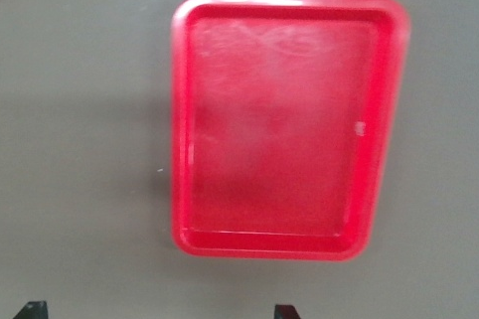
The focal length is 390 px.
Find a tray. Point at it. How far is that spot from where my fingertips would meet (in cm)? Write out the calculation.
Where the fingertips would meet: pixel (164, 312), depth ~ 16.4 cm
Tray: pixel (285, 81), depth ~ 47.8 cm
Ahead = object depth - fingertip depth = 47.8 - 16.4 = 31.4 cm
Right of the fingertips ~ 13.0 cm
Down from the fingertips ~ -17.2 cm
Distance = sqrt(ahead**2 + right**2 + down**2) = sqrt(31.4**2 + 13.0**2 + (-17.2)**2) = 38.1 cm
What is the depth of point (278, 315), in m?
0.142
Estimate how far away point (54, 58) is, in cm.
48.3
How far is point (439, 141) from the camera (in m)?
0.493
